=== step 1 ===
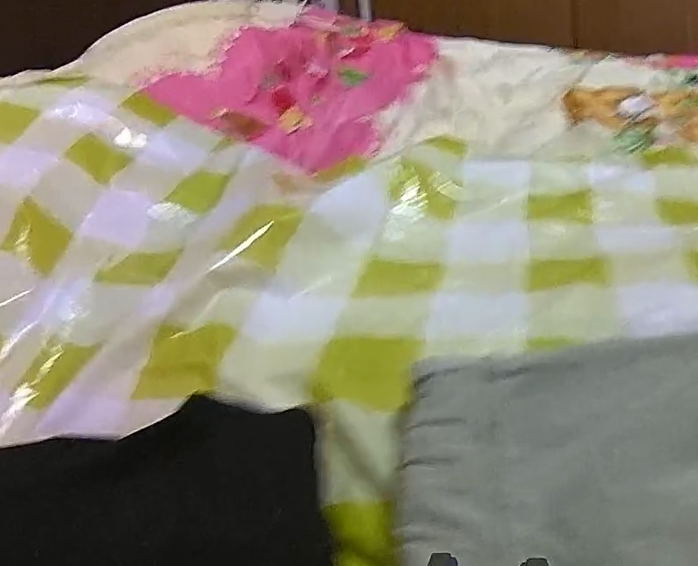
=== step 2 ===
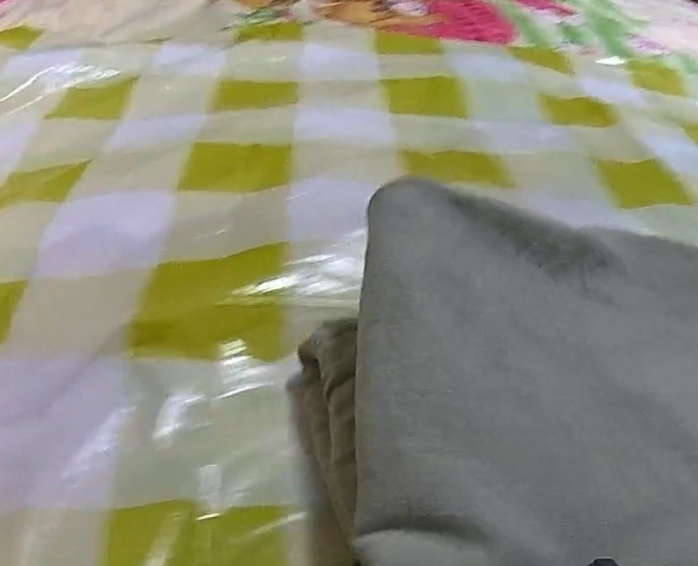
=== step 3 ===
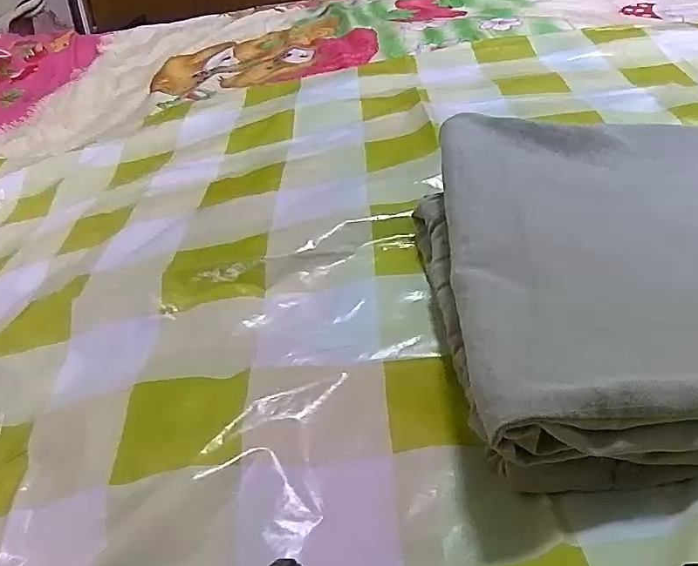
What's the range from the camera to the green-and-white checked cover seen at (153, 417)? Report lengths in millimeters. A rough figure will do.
The depth is 265mm.
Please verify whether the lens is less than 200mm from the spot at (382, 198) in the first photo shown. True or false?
False
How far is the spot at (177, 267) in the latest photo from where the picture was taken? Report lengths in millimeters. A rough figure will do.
Looks like 359mm.
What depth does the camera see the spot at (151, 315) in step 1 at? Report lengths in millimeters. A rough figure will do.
That's 407mm.
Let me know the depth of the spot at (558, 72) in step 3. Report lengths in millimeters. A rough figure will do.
Looks like 542mm.
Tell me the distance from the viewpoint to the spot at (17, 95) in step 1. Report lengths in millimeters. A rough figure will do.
It's about 590mm away.
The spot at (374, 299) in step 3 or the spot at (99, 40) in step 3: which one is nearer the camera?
The spot at (374, 299) in step 3 is in front.
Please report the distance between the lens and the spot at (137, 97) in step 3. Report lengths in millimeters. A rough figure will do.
I'd estimate 843mm.
